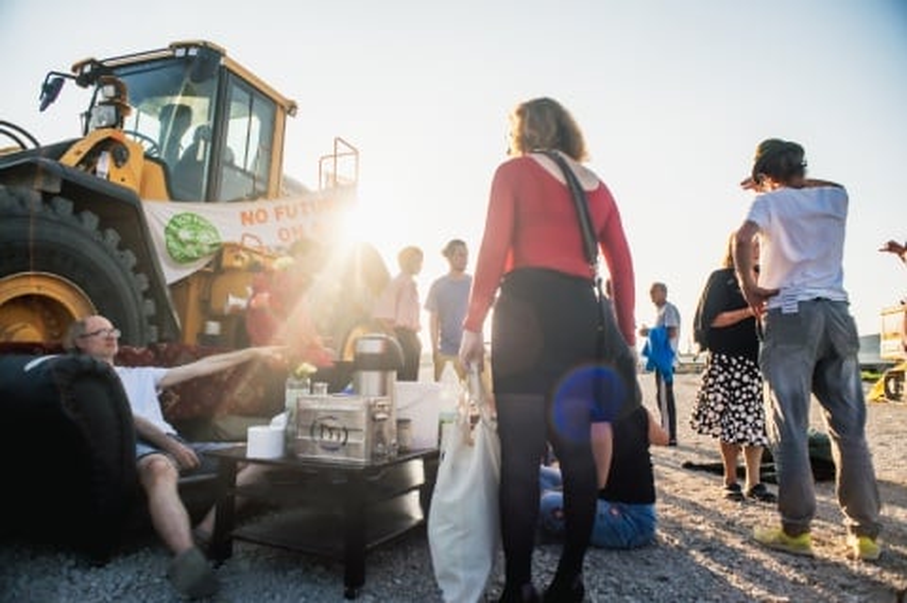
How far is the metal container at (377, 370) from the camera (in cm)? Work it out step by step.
Edge pixels: (377, 333), (377, 397)
Physical size: about 27.0 cm
Apparent size = 397 - 333 = 64 px
Focal length: about 560 px
Depth = focal length * physical size / apparent size = 560 * 27.0 / 64 = 236.2 cm
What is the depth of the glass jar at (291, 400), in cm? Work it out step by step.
Edge pixels: (295, 376), (295, 455)
Physical size: about 31.9 cm
Apparent size = 455 - 376 = 79 px
Depth = focal length * physical size / apparent size = 560 * 31.9 / 79 = 226.1 cm
